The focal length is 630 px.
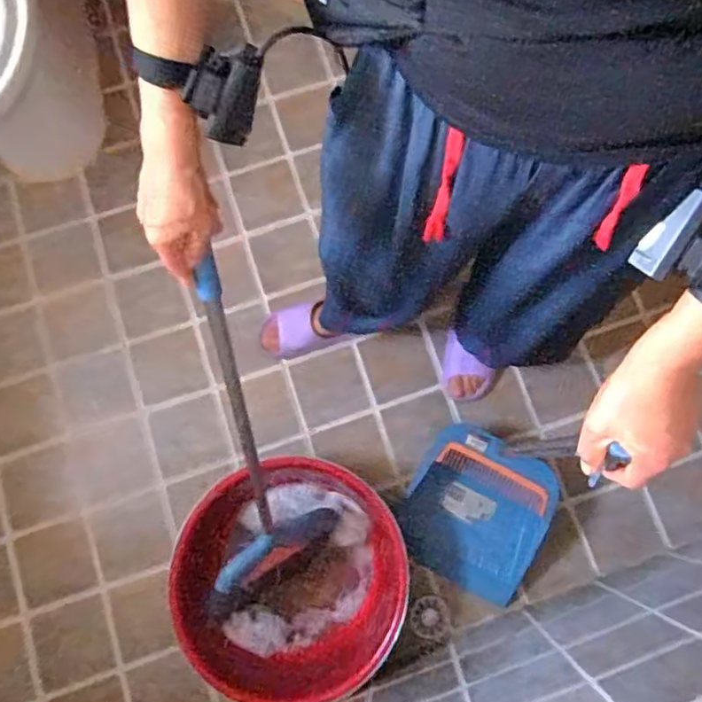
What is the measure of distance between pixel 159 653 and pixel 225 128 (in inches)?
40.97

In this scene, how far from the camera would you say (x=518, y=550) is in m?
1.10

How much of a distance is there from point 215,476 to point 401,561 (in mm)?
383

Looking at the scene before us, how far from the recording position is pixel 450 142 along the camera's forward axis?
449 mm

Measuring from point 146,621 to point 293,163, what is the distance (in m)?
0.91

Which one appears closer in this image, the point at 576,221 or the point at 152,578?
the point at 576,221

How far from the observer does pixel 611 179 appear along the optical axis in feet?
1.36

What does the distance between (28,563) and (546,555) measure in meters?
0.93

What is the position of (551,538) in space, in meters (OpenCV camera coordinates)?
(0.354, 0.328, 1.086)

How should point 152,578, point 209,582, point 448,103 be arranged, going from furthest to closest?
point 152,578 > point 209,582 > point 448,103

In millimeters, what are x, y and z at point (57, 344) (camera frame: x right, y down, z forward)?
(-605, -16, 1356)

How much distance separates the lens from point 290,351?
120.9 centimetres

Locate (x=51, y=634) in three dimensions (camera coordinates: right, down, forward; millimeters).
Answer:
(-528, 503, 1187)

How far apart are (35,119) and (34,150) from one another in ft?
0.21

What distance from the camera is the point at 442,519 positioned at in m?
1.18

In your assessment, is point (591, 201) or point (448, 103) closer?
point (448, 103)

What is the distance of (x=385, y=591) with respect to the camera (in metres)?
1.09

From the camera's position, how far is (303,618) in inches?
45.34

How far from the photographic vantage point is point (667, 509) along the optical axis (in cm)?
116.6

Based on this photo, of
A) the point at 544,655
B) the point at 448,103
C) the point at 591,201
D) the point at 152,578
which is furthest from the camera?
the point at 152,578

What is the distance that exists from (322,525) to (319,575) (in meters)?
0.11

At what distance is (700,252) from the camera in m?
0.40

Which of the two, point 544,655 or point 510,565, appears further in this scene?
point 510,565
